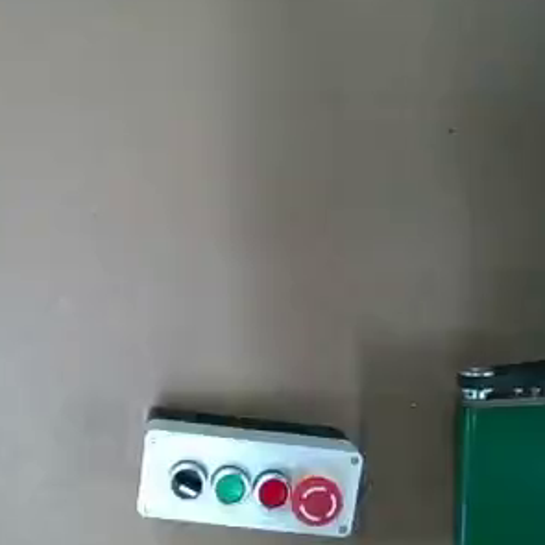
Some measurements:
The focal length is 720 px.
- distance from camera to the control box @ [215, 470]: 56 centimeters
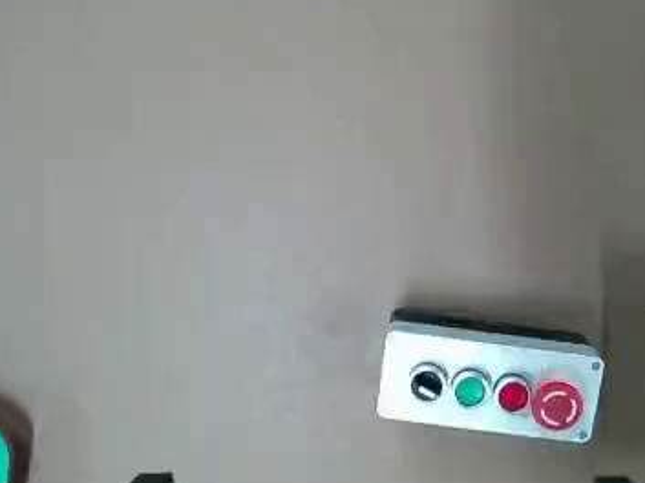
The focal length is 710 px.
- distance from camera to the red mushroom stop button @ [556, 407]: 53 centimeters
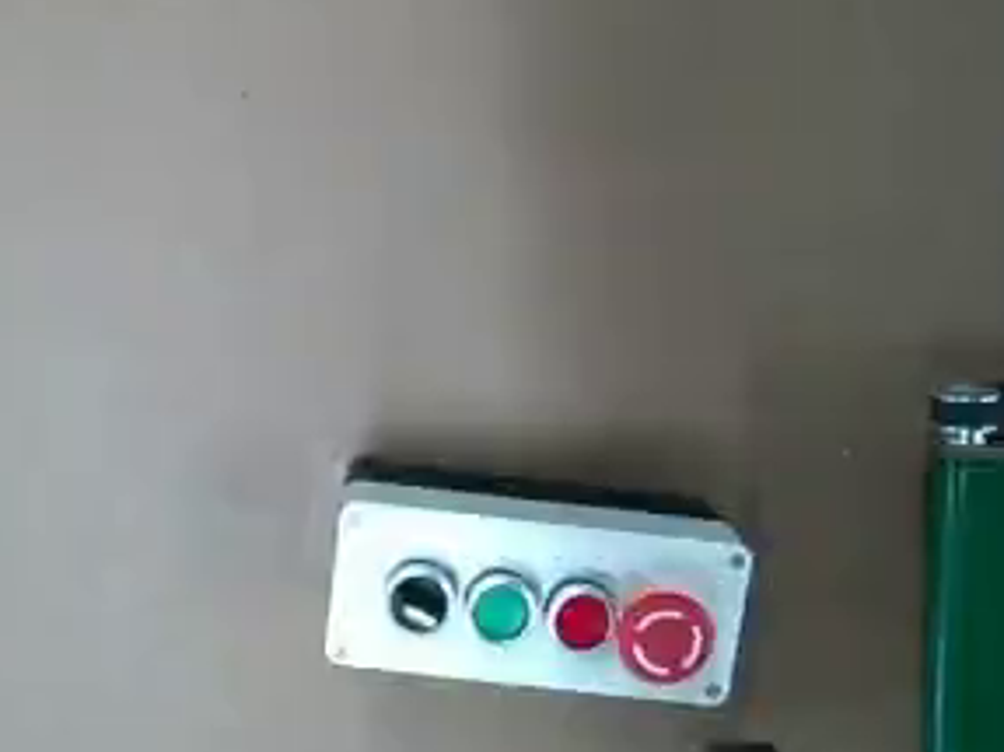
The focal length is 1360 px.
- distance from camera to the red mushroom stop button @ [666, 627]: 54 centimeters
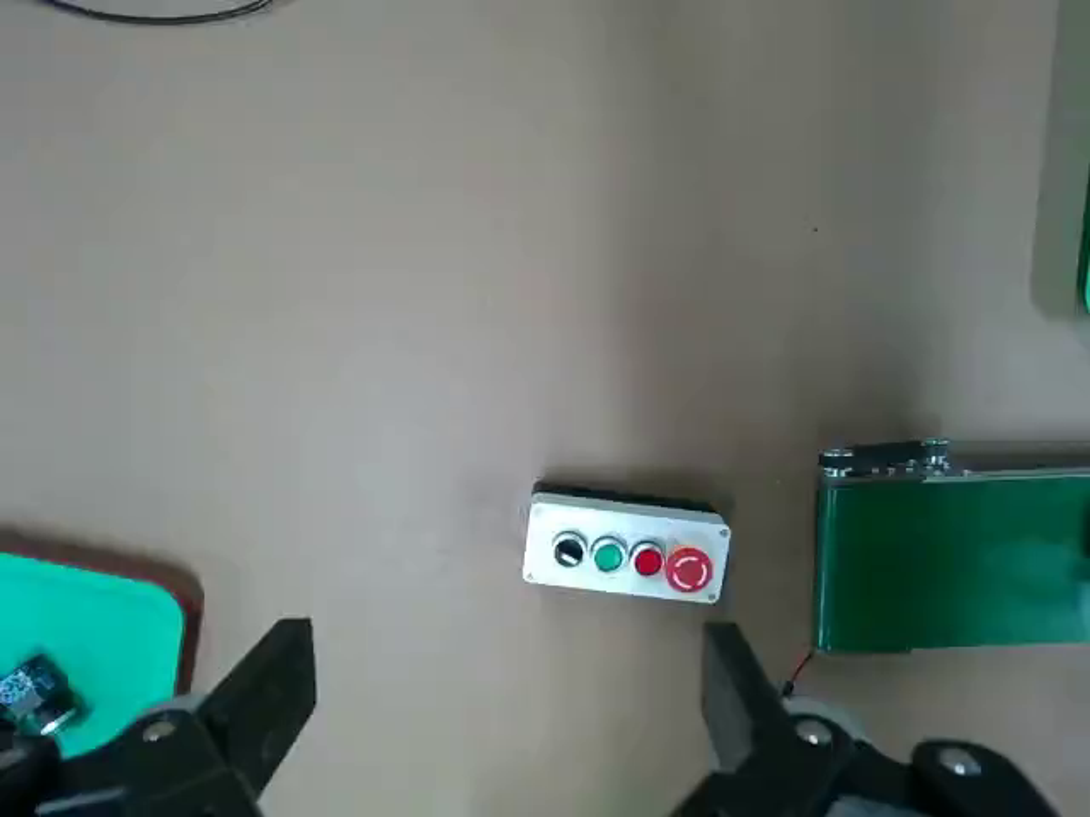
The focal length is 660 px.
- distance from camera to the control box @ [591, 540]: 55 centimeters
